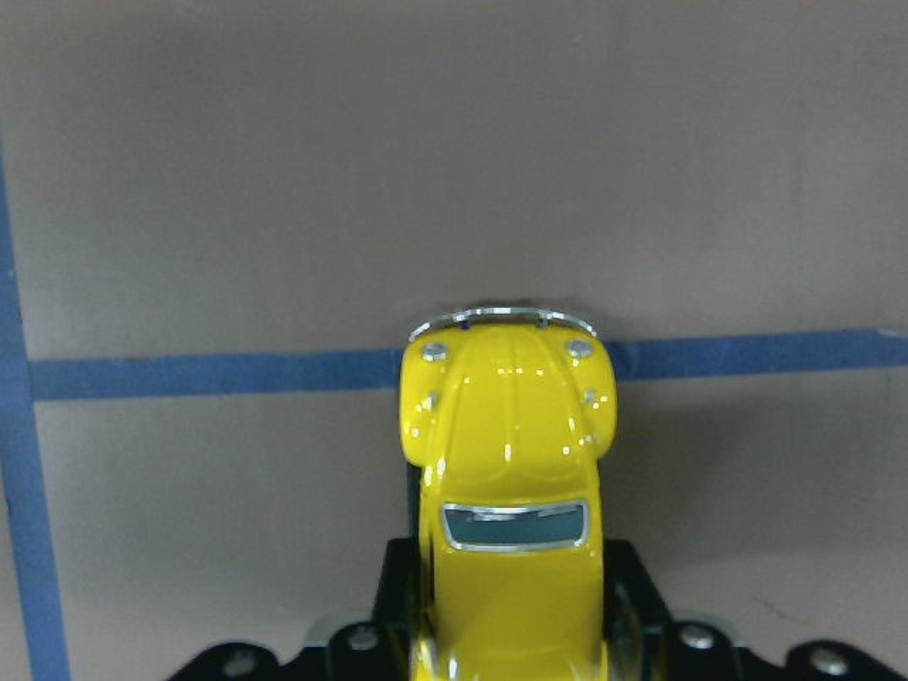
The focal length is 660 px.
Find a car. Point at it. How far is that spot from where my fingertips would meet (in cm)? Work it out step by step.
Where the fingertips would meet: at (508, 578), depth: about 16.0 cm
Car: at (508, 397), depth: about 14.1 cm
Forward = object depth - fingertip depth = 14.1 - 16.0 = -1.9 cm
Right of the fingertips: about -0.1 cm
Down from the fingertips: about -4.6 cm
Total distance = sqrt(forward^2 + right^2 + down^2) = sqrt((-1.9)^2 + (-0.1)^2 + (-4.6)^2) = 5.0 cm
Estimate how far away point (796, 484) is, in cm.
17.2
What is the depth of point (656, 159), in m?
0.160
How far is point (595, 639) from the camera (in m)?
0.136
